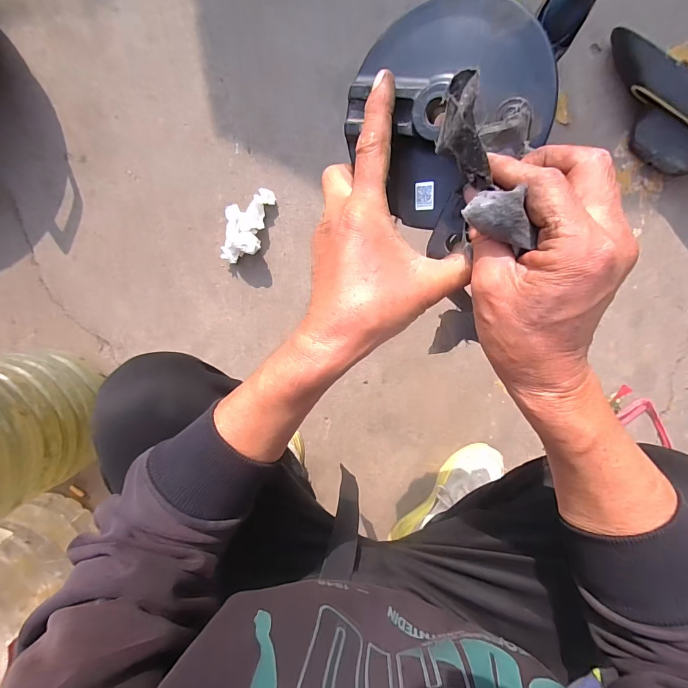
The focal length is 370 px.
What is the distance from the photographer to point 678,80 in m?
0.510

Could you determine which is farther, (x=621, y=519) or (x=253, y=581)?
(x=253, y=581)

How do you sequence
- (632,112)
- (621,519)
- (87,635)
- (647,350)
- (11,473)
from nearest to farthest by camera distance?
(87,635), (621,519), (11,473), (632,112), (647,350)

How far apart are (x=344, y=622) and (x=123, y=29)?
86.5 cm

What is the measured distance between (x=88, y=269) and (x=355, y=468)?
597 mm

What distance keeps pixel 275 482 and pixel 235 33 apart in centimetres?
68.5

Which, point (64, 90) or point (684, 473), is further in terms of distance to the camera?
point (64, 90)

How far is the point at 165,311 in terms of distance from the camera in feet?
2.148

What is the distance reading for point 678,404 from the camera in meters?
0.664

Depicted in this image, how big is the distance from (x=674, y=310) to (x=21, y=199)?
1140mm

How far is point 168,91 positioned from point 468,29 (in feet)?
1.909

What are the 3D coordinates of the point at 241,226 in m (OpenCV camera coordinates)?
(-0.168, -0.193, 0.602)

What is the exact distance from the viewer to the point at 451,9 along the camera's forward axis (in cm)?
21.5

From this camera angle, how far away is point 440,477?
66.9cm

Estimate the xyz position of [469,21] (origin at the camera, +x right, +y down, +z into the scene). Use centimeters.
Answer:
(7.3, -18.8, 21.3)

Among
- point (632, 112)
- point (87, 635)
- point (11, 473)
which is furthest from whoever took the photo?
point (632, 112)

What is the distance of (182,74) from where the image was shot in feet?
1.968

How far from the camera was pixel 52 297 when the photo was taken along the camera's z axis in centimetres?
65.9

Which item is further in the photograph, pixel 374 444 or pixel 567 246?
pixel 374 444

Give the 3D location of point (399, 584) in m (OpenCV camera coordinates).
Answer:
(0.060, 0.260, 0.398)

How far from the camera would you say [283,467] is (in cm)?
38.7

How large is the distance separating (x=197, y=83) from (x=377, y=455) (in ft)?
2.316

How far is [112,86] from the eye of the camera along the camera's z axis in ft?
2.001
